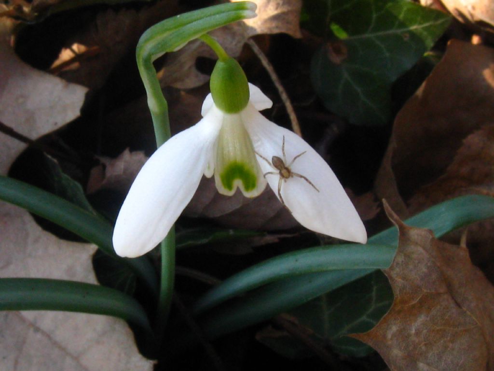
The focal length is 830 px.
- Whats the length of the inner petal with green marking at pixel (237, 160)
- 12 mm.
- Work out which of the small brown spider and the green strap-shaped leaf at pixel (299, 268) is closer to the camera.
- It looks like the small brown spider is nearer.
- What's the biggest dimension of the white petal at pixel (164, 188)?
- I'd say 22 mm.
